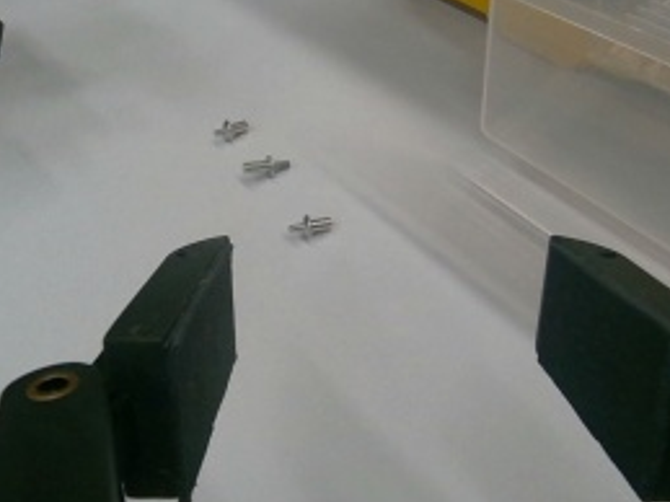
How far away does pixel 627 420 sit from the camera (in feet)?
0.259

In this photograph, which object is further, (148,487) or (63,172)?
(63,172)

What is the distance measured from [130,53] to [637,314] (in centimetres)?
31.1

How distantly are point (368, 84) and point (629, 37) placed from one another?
0.506 feet

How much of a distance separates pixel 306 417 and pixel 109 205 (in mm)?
133

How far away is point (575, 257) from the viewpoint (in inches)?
3.60

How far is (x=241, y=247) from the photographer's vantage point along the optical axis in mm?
223

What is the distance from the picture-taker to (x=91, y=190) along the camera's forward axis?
0.252 metres

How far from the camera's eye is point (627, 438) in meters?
0.079

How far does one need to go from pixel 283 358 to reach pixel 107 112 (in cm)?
17.3

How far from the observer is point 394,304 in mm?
200

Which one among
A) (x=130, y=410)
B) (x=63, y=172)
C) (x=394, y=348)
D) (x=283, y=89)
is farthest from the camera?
(x=283, y=89)

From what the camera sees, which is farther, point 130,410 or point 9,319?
point 9,319

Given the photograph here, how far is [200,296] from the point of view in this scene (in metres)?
0.080

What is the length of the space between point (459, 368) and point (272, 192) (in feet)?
0.356

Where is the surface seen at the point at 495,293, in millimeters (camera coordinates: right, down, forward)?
(57, 15, 199)

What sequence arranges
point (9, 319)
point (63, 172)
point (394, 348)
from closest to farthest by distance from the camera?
point (394, 348)
point (9, 319)
point (63, 172)

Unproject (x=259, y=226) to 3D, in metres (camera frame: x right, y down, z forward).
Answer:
(-0.031, -0.010, 0.229)

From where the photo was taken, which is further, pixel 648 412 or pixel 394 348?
pixel 394 348

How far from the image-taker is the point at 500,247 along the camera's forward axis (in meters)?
0.211

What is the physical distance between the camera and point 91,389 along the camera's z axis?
6.6cm

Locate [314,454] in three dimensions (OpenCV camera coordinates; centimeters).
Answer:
(-0.6, 6.2, 17.0)

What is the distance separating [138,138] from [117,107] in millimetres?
30
